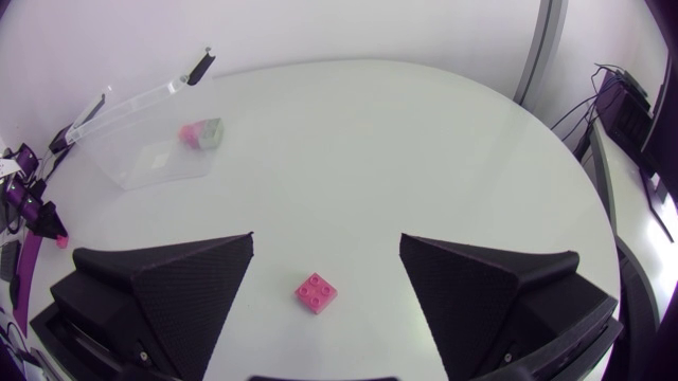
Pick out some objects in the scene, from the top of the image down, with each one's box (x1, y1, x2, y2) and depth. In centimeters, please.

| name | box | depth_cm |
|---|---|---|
| clear plastic container | [67, 75, 220, 189] | 27.2 |
| pink toy brick | [178, 122, 202, 149] | 30.1 |
| pink toy brick | [295, 273, 337, 314] | 22.4 |

